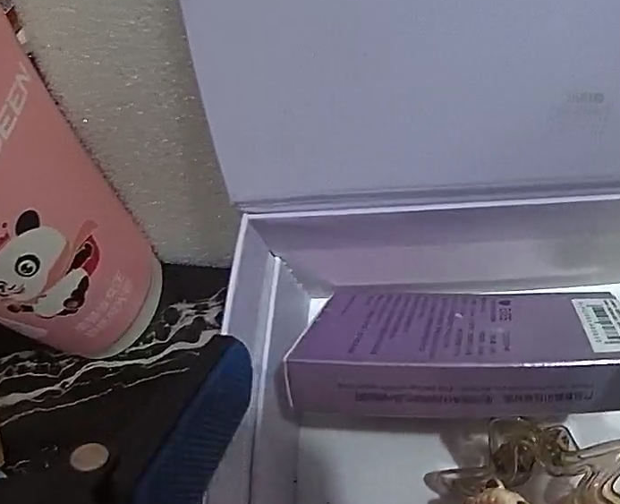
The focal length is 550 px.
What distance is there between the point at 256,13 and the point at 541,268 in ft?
0.355

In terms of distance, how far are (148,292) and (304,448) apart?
0.083 m

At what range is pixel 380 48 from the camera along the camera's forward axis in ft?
0.365

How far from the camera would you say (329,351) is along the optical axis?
13.8cm

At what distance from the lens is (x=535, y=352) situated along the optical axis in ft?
0.401

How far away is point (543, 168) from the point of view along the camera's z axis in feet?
0.394

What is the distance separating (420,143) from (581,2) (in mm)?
49

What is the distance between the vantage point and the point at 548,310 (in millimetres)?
142

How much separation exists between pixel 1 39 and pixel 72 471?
10.3cm

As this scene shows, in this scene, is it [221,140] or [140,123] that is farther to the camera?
[140,123]

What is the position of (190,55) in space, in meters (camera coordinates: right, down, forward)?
(-0.033, -0.050, 0.135)

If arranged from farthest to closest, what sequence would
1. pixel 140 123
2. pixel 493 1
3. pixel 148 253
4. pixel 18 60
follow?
1. pixel 148 253
2. pixel 140 123
3. pixel 18 60
4. pixel 493 1

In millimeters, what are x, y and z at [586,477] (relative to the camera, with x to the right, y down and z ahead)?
(64, 58, 115)

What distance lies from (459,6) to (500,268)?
0.271 feet

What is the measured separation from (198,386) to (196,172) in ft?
0.281

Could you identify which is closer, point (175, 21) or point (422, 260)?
point (175, 21)

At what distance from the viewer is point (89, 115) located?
0.521 feet

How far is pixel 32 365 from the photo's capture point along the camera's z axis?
220 mm

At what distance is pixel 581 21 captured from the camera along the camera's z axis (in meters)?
0.096

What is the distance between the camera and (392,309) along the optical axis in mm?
157

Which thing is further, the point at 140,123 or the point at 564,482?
the point at 140,123

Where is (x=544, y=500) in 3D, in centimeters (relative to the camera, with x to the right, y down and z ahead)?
(5.4, 6.4, 11.7)

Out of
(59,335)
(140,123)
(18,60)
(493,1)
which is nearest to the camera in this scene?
(493,1)
